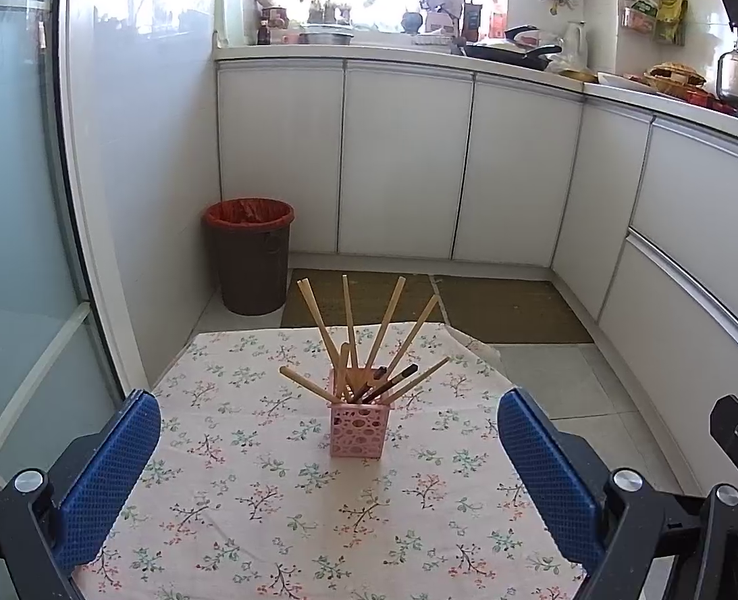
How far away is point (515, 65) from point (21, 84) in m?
1.404

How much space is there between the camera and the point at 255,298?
120.8 centimetres

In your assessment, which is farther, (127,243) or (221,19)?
(221,19)

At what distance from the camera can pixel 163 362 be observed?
3.062ft

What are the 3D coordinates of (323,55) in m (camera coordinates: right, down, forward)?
(-0.124, -0.720, 1.078)

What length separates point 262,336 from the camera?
28.20 inches

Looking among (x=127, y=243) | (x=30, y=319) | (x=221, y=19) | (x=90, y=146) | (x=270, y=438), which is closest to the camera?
(x=30, y=319)

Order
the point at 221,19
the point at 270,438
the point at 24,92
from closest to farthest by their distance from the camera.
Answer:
the point at 24,92 < the point at 270,438 < the point at 221,19

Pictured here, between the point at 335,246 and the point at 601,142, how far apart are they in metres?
0.964

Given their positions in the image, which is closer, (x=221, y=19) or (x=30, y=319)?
(x=30, y=319)

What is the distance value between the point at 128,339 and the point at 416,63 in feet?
3.548

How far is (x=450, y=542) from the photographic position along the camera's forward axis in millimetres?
417

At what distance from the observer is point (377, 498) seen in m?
0.467

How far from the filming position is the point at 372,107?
3.854 ft

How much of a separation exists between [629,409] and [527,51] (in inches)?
45.86

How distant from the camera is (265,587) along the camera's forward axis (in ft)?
1.150

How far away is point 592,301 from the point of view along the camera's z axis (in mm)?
1196

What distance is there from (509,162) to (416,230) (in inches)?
15.56

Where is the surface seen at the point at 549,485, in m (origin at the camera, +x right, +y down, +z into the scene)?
(0.042, 0.043, 0.083)

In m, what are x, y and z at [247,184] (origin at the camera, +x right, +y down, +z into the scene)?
(-0.396, -0.380, 1.291)

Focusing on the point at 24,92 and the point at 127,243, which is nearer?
the point at 24,92

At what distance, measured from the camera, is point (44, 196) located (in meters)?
0.339

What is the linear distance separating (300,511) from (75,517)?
17.07 inches
